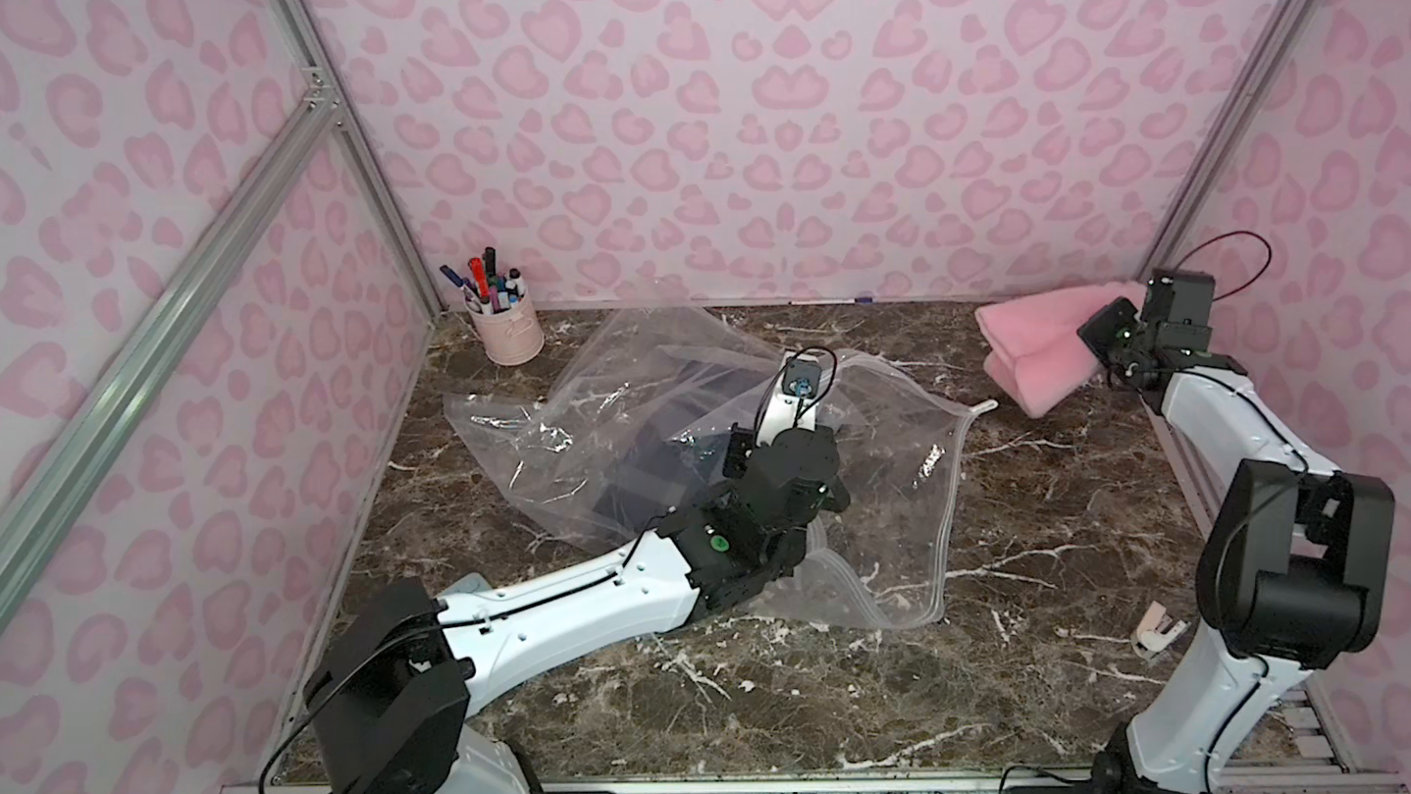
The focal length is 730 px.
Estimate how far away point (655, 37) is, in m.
0.940
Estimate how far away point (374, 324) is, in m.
1.107
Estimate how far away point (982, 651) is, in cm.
87.0
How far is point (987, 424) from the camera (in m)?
1.080
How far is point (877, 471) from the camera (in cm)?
102.9
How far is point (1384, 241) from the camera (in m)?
0.804
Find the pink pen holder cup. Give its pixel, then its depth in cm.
(516, 334), 110.4 cm
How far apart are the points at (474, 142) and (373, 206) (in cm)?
18.2
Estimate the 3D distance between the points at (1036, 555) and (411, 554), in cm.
81.0
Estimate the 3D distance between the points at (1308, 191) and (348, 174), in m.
1.257
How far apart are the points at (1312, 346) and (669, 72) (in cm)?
88.2
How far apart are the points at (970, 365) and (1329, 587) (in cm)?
66.6
